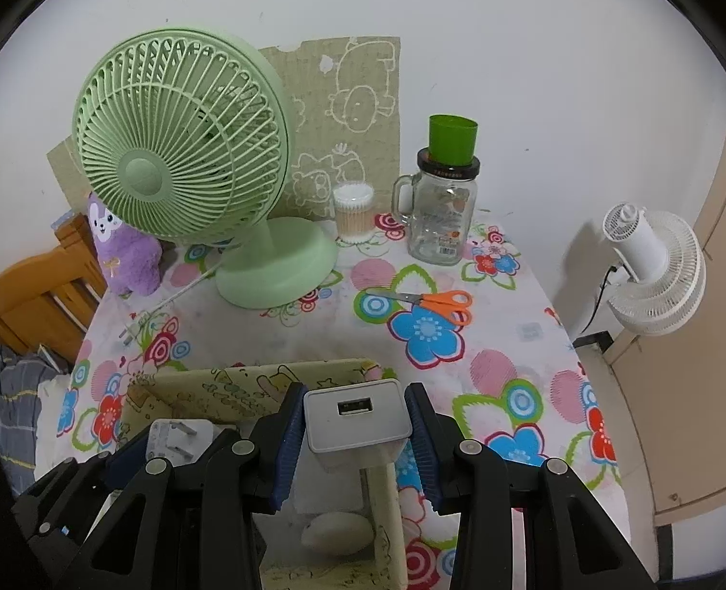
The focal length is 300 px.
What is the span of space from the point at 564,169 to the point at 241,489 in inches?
25.09

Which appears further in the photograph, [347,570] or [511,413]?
[511,413]

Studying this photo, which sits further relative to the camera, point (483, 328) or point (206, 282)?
point (206, 282)

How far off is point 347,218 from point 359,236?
0.117 feet

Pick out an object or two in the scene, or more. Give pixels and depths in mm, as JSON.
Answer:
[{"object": "jar", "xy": [438, 223], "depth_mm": 331}, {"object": "scissors", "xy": [431, 302], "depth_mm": 341}]

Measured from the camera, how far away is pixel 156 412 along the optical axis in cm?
18.8

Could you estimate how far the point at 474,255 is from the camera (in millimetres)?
396

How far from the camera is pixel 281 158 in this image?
0.199 m

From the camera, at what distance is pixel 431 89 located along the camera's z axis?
33.5 cm

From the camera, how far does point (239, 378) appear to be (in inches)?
7.24

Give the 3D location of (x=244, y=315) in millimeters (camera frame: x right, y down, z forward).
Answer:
(-145, 23, 341)

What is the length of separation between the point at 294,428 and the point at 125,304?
0.461 metres

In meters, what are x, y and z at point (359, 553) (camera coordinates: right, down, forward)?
(-0.001, 0.189, 0.156)

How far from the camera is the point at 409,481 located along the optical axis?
0.212m

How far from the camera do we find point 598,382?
95.7cm

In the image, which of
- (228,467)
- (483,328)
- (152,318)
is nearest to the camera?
(228,467)

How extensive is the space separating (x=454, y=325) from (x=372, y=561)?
0.250m

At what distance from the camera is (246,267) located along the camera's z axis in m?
0.363
